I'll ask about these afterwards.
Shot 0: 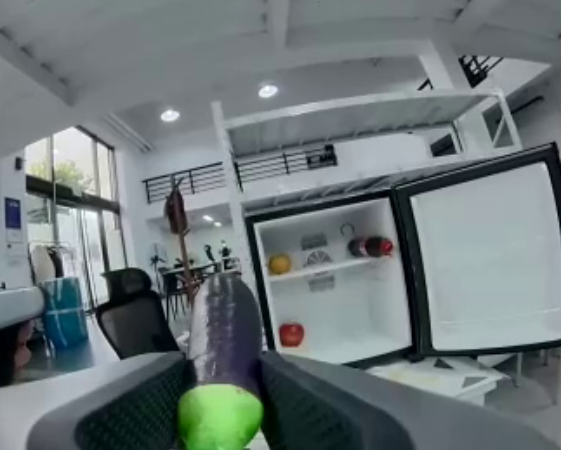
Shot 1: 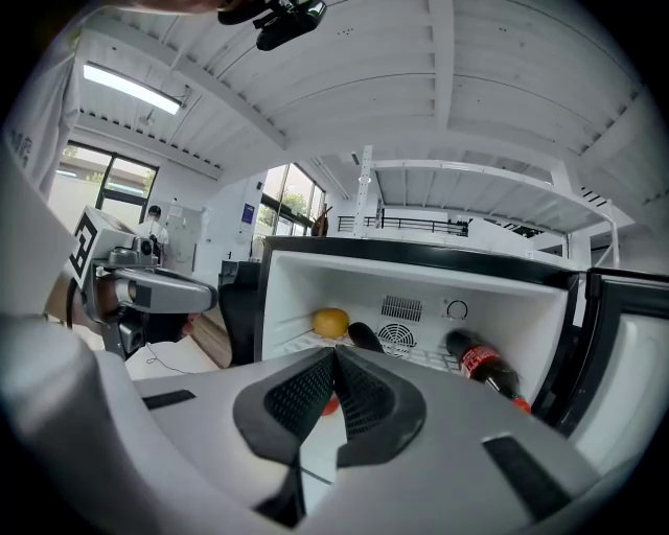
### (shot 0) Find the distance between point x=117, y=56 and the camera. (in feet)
5.3 feet

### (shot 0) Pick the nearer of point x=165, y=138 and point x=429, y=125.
point x=429, y=125

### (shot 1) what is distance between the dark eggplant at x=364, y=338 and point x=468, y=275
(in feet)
0.7 feet

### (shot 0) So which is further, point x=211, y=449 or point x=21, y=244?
point x=21, y=244

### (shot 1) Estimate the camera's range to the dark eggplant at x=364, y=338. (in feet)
0.9 feet

